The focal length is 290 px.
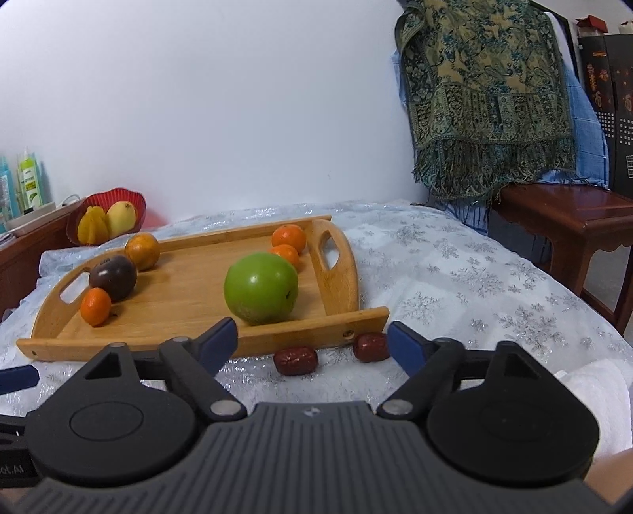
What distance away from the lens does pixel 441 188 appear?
606 mm

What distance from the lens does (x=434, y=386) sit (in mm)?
65

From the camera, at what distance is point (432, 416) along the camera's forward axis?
0.172 ft

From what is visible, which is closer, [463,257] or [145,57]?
[463,257]

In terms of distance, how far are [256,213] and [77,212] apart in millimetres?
490

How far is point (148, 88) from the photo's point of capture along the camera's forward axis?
61.4cm

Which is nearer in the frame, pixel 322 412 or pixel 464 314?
pixel 322 412

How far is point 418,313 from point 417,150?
1.844 ft

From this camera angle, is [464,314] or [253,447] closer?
[253,447]

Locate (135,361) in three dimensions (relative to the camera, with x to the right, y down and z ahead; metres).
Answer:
(-0.056, 0.035, 0.076)

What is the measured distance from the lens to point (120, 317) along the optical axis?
0.263m

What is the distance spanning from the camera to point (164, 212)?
2.449 feet

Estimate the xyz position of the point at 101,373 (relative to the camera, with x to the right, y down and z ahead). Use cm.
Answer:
(-6.4, 3.7, 6.7)

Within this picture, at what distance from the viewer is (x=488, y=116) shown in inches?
23.94

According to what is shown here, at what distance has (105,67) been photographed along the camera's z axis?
0.561 meters

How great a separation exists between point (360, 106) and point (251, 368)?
69.6 centimetres

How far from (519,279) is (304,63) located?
0.679 metres
